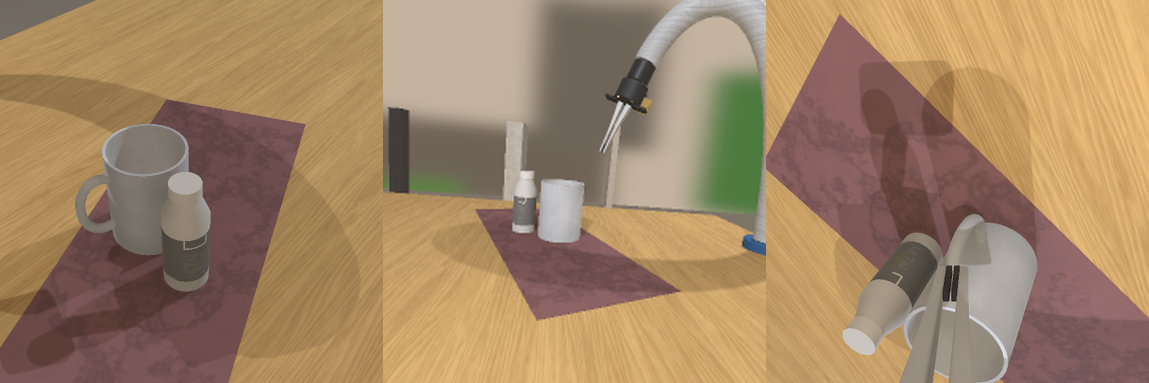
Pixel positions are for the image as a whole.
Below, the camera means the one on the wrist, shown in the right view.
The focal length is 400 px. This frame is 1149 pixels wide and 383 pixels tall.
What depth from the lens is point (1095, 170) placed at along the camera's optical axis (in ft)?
0.992

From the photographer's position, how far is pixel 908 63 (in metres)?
0.315

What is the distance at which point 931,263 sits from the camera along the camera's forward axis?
38.0cm

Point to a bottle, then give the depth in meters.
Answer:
[893,293], 0.332 meters

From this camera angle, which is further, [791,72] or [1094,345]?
[1094,345]

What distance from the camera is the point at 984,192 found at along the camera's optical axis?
13.68 inches

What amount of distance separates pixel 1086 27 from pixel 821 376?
0.633 m

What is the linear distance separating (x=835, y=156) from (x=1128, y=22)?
0.275 metres

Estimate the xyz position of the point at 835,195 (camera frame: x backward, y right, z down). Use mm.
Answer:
(-417, -128, 4)

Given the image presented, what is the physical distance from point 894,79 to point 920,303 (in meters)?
0.178

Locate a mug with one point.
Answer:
[990, 293]

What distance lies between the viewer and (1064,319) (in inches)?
15.23

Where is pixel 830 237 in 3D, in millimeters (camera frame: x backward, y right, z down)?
(-455, -146, 53)

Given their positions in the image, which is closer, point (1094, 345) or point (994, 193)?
point (994, 193)

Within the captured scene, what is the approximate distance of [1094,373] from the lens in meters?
0.409

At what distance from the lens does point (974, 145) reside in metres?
0.329

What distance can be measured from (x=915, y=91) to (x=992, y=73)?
6.6 cm

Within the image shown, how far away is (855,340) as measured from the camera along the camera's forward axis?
315 mm
